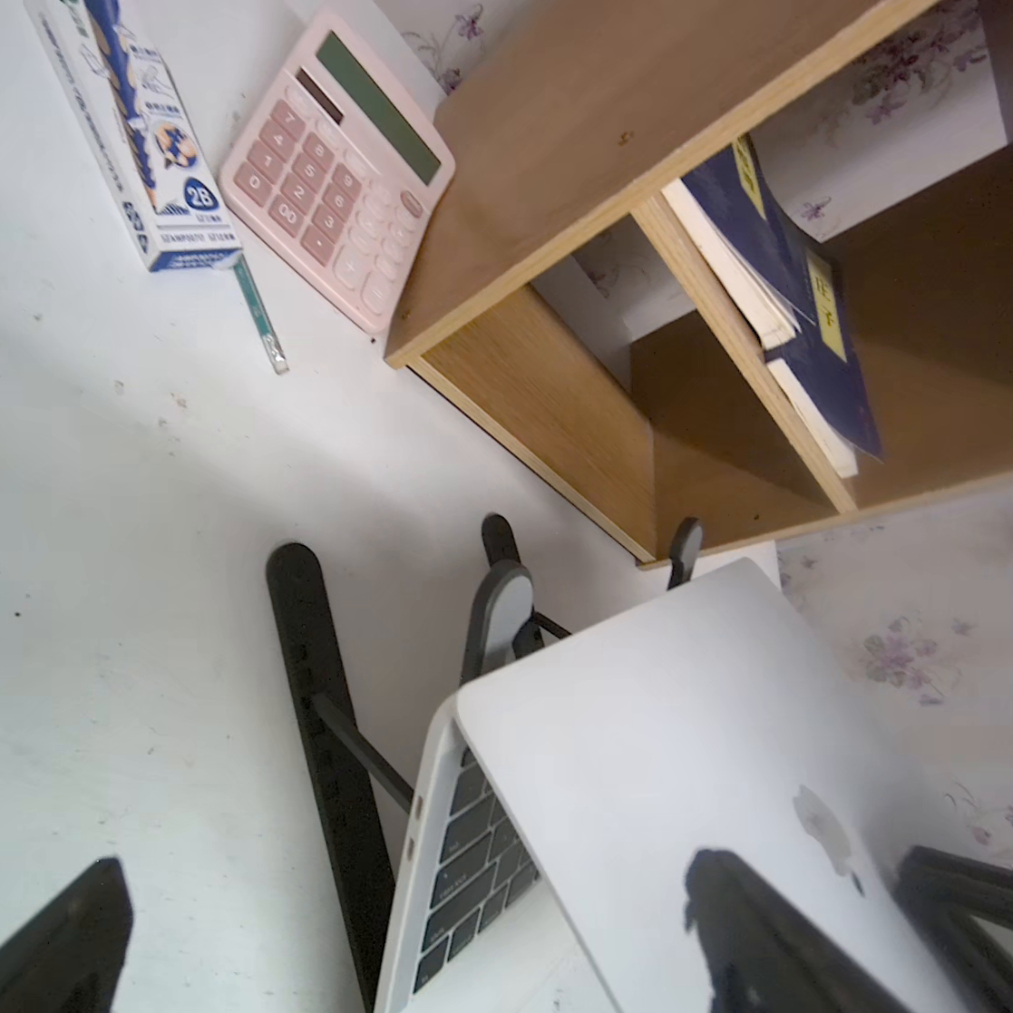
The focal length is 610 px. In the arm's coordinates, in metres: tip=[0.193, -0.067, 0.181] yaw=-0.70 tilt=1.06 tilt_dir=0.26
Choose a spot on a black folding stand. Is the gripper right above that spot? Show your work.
Black folding stand: at (312, 678)
Going straight down, the gripper lands at: (61, 815)
Offset right in the image ≈ 0.097 m
Offset up in the image ≈ 0.051 m
Image right, in the arm's axes = (cos(yaw), sin(yaw)) = (cos(-0.70), sin(-0.70)) = (0.765, -0.644)
Image up, in the arm's axes = (-sin(yaw), cos(yaw)) = (0.644, 0.765)
Move = offset right × image right + offset up × image up = 0.097 × (0.765, -0.644) + 0.051 × (0.644, 0.765) = (0.107, -0.023) m
Target = tip + move = (0.193, -0.067) + (0.107, -0.023) = (0.300, -0.090) m
Distance to move = √(0.107² + (-0.023)²) = 0.109 m
Lined up (within 0.02 m)? 0.109 ≥ 0.02, so no
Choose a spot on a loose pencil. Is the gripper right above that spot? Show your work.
Loose pencil: at (259, 317)
Going straight down, the gripper lands at: (61, 815)
Offset right in the image ≈ 0.057 m
Offset up in the image ≈ 0.224 m
Image right, in the arm's axes = (cos(yaw), sin(yaw)) = (cos(-0.70), sin(-0.70)) = (0.765, -0.644)
Image up, in the arm's axes = (-sin(yaw), cos(yaw)) = (0.644, 0.765)
Move = offset right × image right + offset up × image up = 0.057 × (0.765, -0.644) + 0.224 × (0.644, 0.765) = (0.188, 0.135) m
Target = tip + move = (0.193, -0.067) + (0.188, 0.135) = (0.381, 0.068) m
Distance to move = √(0.188² + 0.135²) = 0.231 m
Lined up (within 0.02 m)? 0.231 ≥ 0.02, so no
